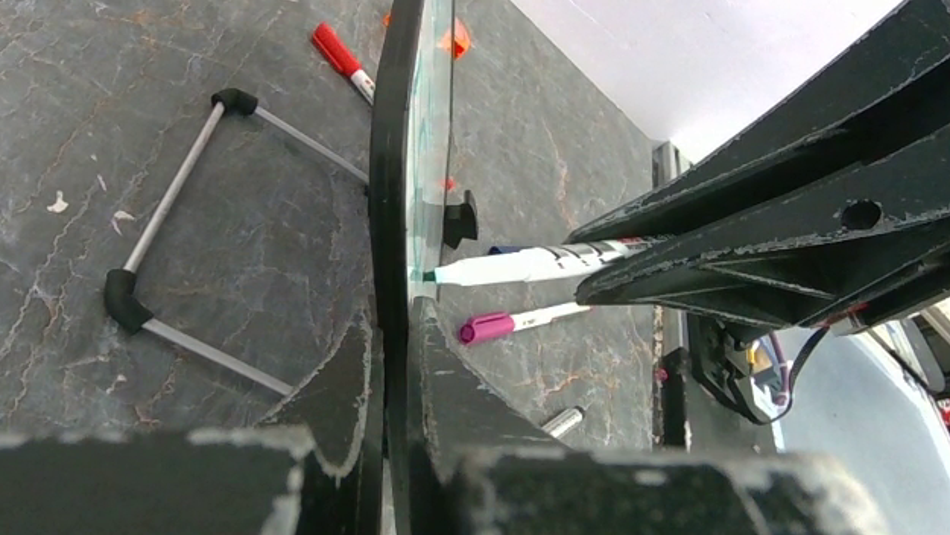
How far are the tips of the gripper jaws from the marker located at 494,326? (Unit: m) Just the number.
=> 0.238
